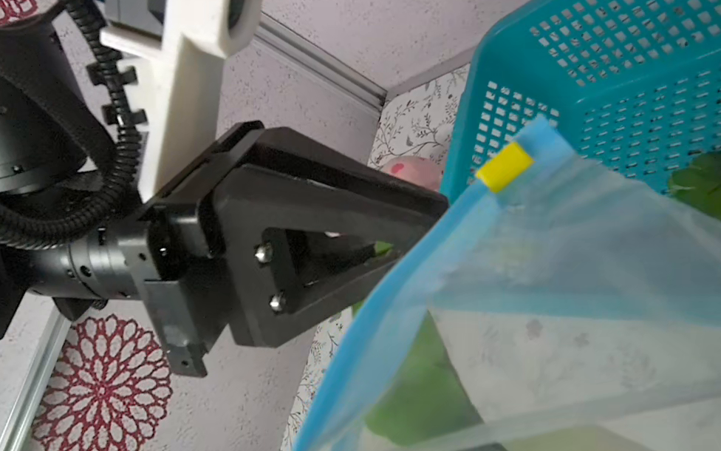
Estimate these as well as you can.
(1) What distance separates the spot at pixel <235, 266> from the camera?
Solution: 17.9 cm.
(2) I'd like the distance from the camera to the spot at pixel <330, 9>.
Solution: 75.0 cm.
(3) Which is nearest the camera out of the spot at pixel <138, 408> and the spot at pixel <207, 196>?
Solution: The spot at pixel <207, 196>.
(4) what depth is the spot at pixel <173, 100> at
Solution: 16.5 cm.
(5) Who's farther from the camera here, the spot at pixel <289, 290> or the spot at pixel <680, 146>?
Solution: The spot at pixel <680, 146>.
